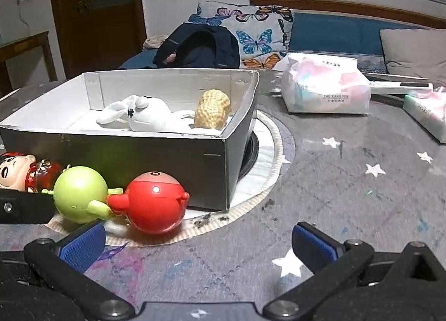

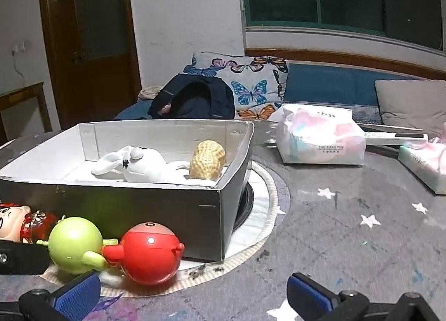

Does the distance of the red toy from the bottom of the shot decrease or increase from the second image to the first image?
Increase
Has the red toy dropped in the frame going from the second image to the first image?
No
